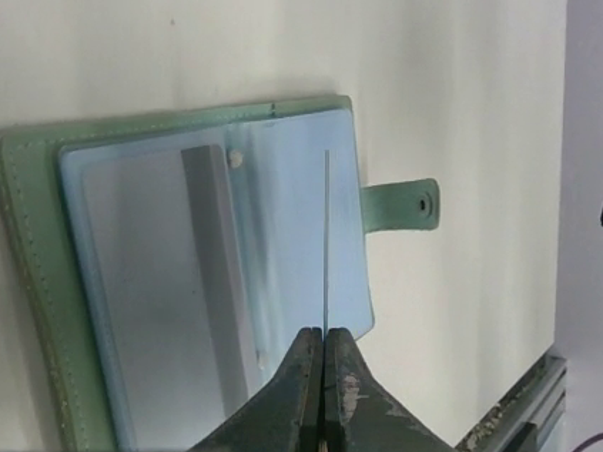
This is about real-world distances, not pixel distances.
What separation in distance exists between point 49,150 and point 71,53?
2.6 centimetres

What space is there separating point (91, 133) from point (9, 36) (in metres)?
0.03

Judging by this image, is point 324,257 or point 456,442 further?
point 456,442

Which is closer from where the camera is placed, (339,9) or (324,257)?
(324,257)

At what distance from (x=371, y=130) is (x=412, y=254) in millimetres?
81

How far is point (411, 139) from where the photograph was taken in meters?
0.33

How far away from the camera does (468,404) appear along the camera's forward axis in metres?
0.44

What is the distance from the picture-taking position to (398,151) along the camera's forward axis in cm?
32.0

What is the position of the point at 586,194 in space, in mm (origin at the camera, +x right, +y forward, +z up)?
(350, 739, 38)

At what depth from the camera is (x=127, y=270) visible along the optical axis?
0.16 metres

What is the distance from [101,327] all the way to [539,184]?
53.8cm

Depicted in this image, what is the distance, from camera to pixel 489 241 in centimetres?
46.5

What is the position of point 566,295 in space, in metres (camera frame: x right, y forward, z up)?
(0.337, 0.761, -0.089)

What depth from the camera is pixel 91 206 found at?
0.501 feet

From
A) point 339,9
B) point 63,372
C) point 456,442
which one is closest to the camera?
point 63,372

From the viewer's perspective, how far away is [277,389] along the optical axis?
102 mm

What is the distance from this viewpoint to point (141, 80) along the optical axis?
0.575ft

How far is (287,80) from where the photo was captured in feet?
0.77

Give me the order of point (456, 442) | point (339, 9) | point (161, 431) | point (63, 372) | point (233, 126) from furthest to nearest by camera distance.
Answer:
point (456, 442), point (339, 9), point (233, 126), point (161, 431), point (63, 372)

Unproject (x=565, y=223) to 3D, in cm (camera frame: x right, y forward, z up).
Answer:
(33.0, 75.4, 0.3)

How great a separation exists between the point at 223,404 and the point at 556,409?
63.5 cm

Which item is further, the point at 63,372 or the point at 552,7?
the point at 552,7

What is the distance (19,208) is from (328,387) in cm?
8.3
